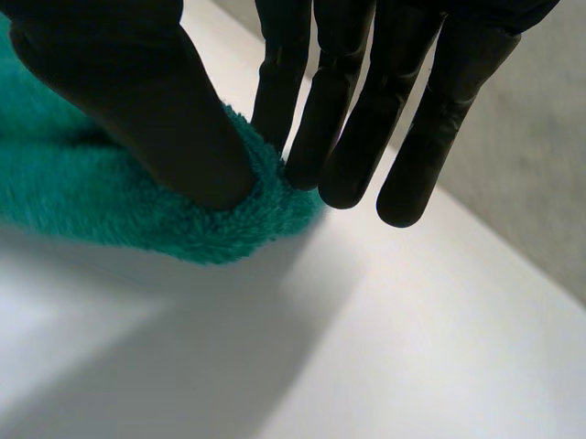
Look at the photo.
- Out of the surface at <544, 315> and the surface at <555, 262>, which one is the farther away?
- the surface at <555, 262>
- Along the viewing direction, how far away is the surface at <585, 128>? [centimeters]
- 48.7 centimetres
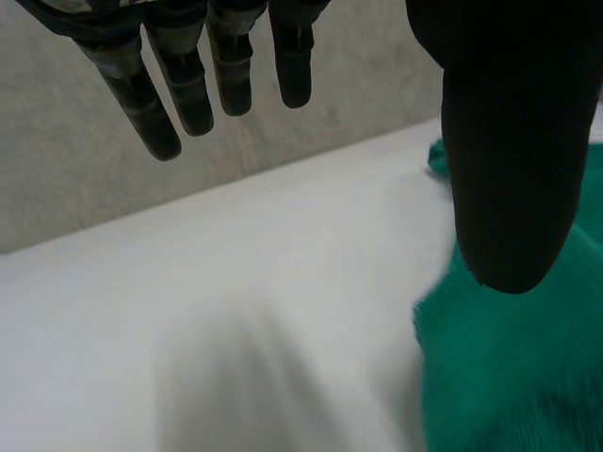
- Out of the surface at <388, 230> and the surface at <50, 361>, which one is the farther away?
- the surface at <388, 230>
- Along the viewing direction, how far away is the surface at <89, 70>? [centimeters]
- 59.9 centimetres
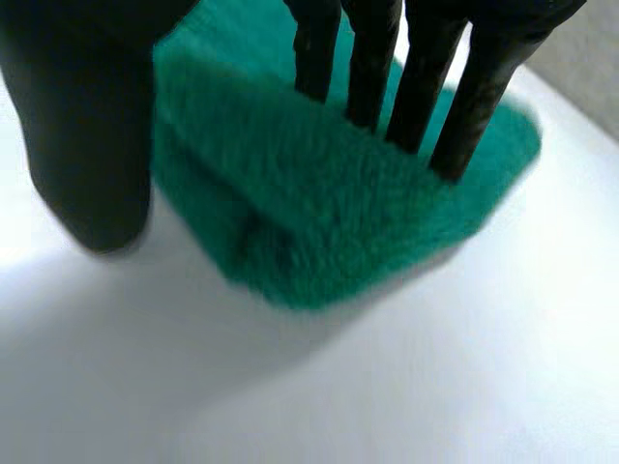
- Along the viewing direction, how far away is the surface at <594, 95>? [centimeters]
- 51.6 centimetres
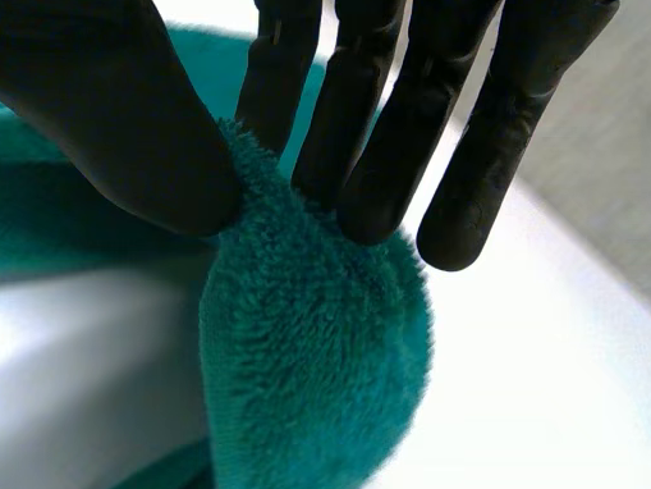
- Along the viewing direction, how far away is the surface at <239, 19>? [centimeters]
- 52.1 centimetres
